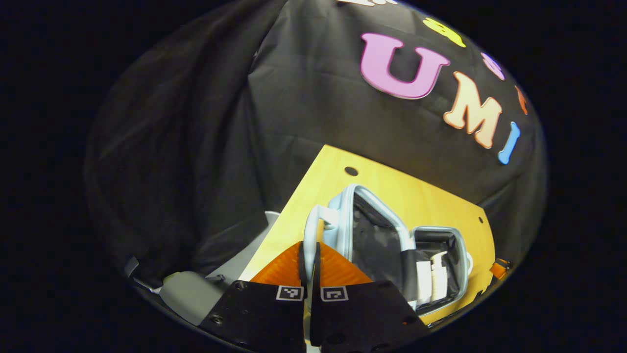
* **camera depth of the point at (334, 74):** 46cm
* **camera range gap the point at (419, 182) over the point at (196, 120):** 22cm
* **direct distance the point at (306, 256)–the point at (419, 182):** 69cm
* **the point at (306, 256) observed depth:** 11cm
